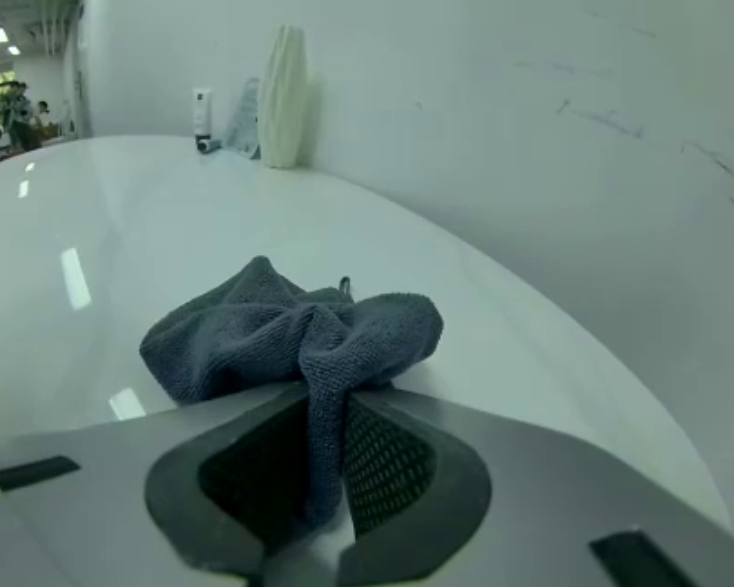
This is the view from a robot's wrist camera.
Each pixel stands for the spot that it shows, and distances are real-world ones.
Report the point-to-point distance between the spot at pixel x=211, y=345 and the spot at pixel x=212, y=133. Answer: Somewhere around 563 millimeters.
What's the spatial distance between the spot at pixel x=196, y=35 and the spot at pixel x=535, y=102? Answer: I get 738 millimeters.
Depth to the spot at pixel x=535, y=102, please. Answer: About 222 millimeters.
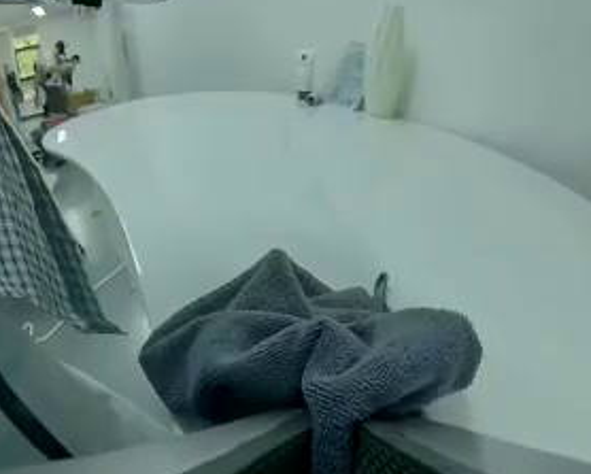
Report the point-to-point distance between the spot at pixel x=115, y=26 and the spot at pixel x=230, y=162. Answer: Somewhere around 3603 millimeters.
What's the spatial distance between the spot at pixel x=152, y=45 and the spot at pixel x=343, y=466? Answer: I get 2565 millimeters.
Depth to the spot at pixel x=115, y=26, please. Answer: About 2777 millimeters.
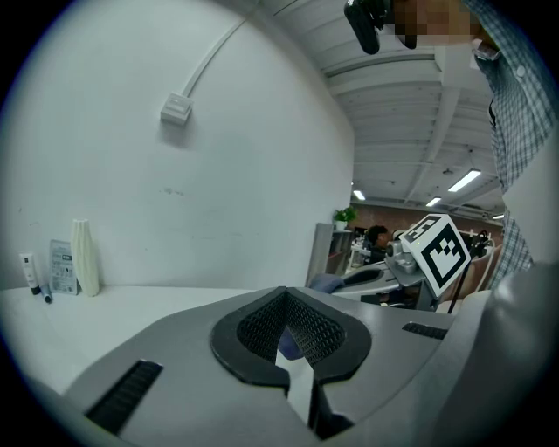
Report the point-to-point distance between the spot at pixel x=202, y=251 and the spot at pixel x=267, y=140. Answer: Somewhere around 587 millimeters.
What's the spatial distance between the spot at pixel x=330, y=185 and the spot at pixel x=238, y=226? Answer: I get 1004 millimeters.
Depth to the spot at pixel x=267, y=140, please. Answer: About 596 millimeters.
